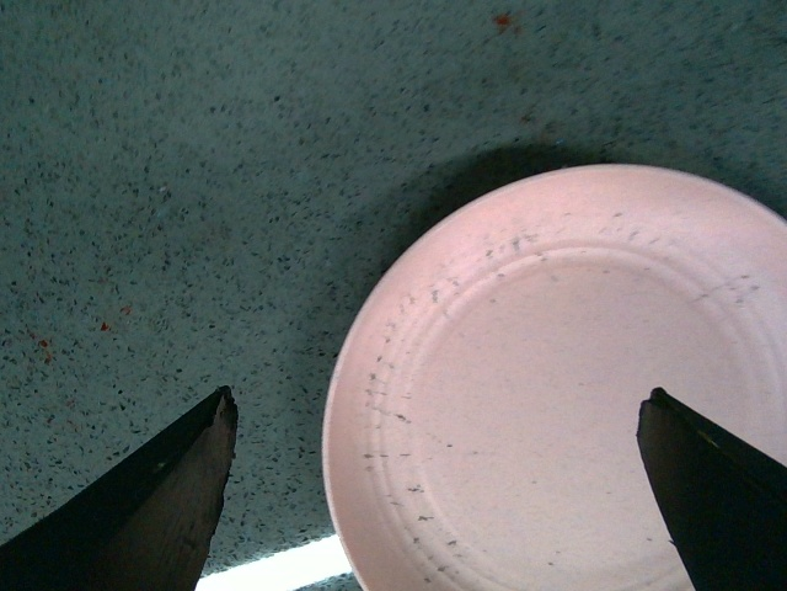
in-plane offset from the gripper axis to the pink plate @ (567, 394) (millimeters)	right by 69, then down by 75
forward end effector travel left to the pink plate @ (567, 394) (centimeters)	9.1
